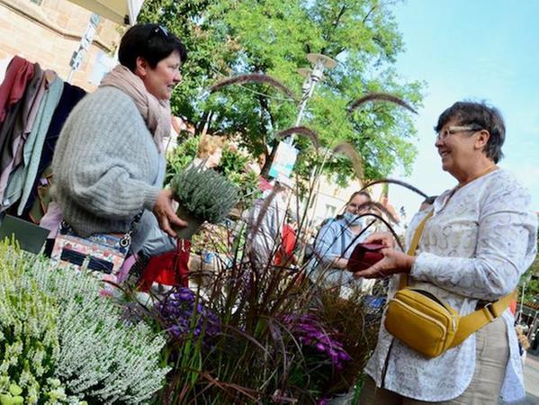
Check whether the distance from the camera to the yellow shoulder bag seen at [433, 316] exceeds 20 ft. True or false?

false

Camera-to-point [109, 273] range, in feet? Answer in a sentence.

Measured from the camera, point [109, 273] is 7.6 ft away.

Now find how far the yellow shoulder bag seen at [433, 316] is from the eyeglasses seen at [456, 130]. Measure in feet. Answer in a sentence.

From the eyeglasses seen at [456, 130] to the yellow shoulder bag seen at [433, 316] it is 1.9 ft.

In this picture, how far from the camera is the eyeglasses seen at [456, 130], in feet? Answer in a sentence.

In camera coordinates, the eyeglasses seen at [456, 130] has a depth of 7.6 ft.

